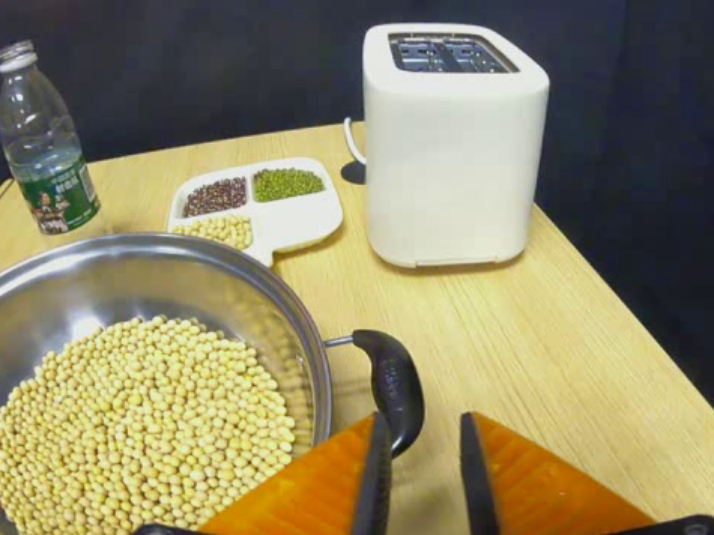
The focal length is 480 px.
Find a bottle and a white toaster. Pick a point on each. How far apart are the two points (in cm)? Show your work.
Bottle: at (36, 123), depth ~ 25.9 cm
White toaster: at (451, 83), depth ~ 27.6 cm
Difference across the image ~ 29.4 cm
Depth difference = 27.6 - 25.9 = 1.7 cm
Straight-line distance = sqrt(difference across the image**2 + depth difference**2) = sqrt(29.4**2 + 1.7**2) = 29.4 cm
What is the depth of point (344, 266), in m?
0.36
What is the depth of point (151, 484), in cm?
17.0
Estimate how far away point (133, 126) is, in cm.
58.2
